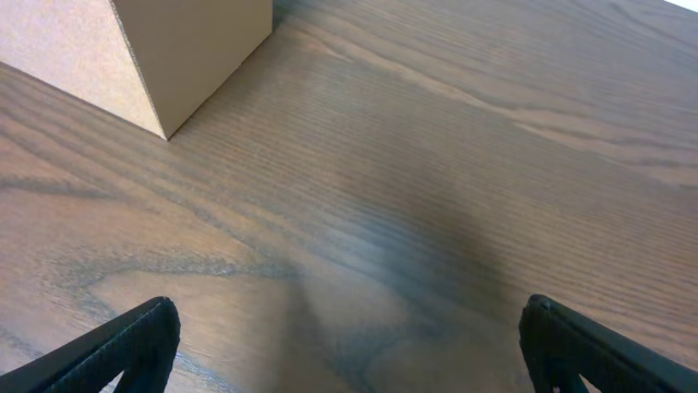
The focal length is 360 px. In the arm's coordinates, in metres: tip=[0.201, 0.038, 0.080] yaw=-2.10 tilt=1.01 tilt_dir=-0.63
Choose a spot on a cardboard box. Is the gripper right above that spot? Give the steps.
Cardboard box: at (139, 55)
Spot straight below the gripper: (314, 369)
Error right in the image ≈ -0.100 m
Error up in the image ≈ 0.128 m
Image right, in the arm's axes = (cos(yaw), sin(yaw)) = (cos(-2.10), sin(-2.10)) = (-0.505, -0.863)
Image up, in the arm's axes = (-sin(yaw), cos(yaw)) = (0.863, -0.505)
Move = error right × image right + error up × image up = -0.100 × (-0.505, -0.863) + 0.128 × (0.863, -0.505) = (0.161, 0.022) m
New position = tip + move = (0.201, 0.038) + (0.161, 0.022) = (0.362, 0.060) m
Length of the move = √(0.161² + 0.022²) = 0.162 m
Lined up (within 0.02 m)? 0.162 ≥ 0.02, so no
